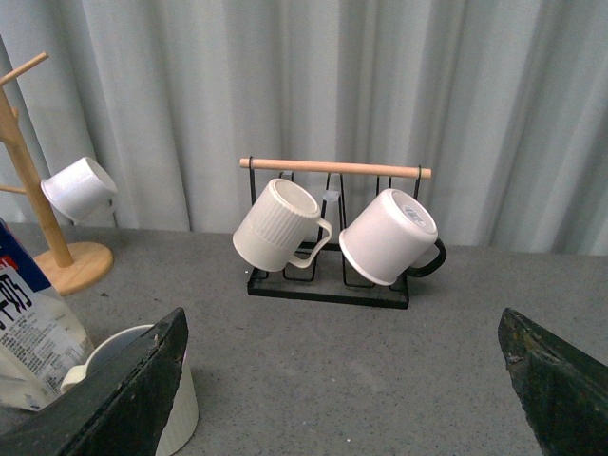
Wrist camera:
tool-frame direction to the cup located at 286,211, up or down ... Down
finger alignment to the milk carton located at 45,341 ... Left by 9.4 inches / down by 7.1 inches
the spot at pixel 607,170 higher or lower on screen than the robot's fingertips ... Higher
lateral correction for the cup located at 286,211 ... Left
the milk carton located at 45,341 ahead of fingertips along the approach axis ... 6.4 inches
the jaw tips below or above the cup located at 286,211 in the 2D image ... Below
